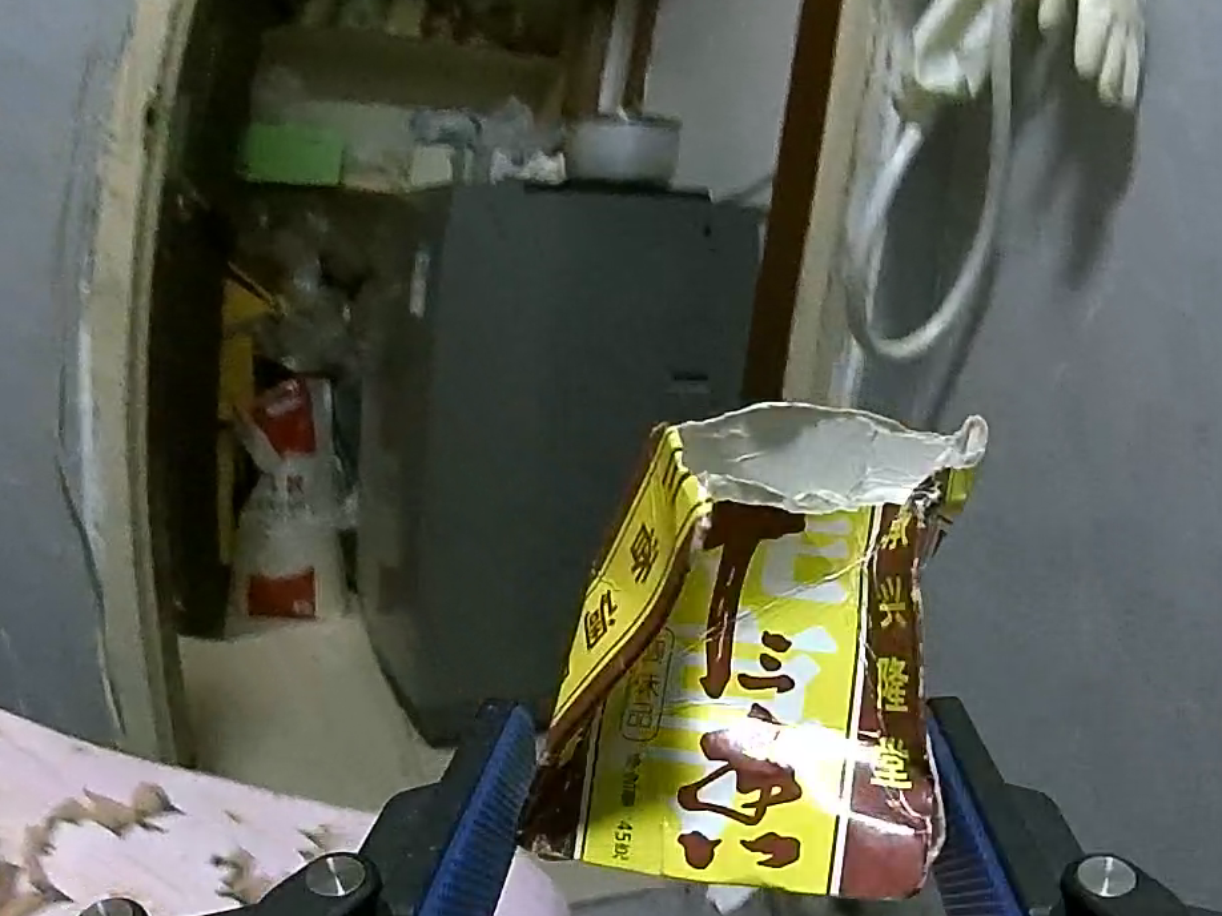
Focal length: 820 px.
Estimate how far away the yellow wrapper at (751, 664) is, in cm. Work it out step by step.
True span: about 6.4 cm
Edges: (728, 883), (780, 404)
Apparent span = sqrt((780 - 728)^2 + (883 - 404)^2) = 482 px
Depth = focal length * true span / apparent span = 820 * 6.4 / 482 = 10.9 cm
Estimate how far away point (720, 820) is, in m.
0.098
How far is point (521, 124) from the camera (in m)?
1.842
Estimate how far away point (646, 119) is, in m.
1.208
